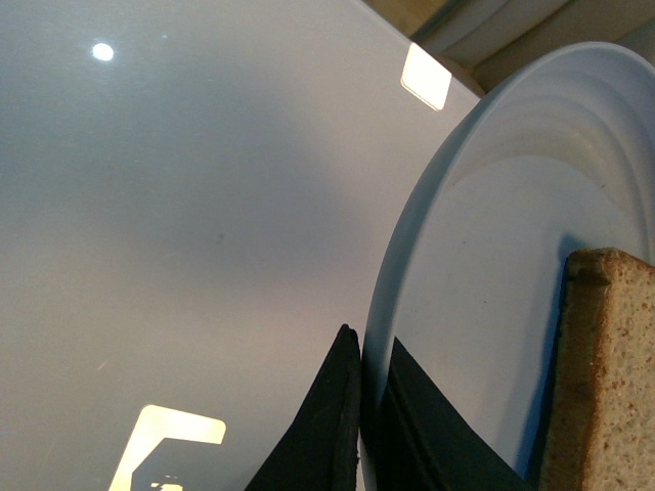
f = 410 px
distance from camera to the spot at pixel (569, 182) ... 15.8 cm
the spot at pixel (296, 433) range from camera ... 6.7 cm
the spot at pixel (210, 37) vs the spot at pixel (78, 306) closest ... The spot at pixel (78, 306)
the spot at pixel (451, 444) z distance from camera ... 6.5 cm
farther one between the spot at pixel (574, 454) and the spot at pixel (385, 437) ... The spot at pixel (574, 454)
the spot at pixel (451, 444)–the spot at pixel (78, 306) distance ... 31.2 cm
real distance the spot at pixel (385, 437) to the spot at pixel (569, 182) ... 13.1 cm
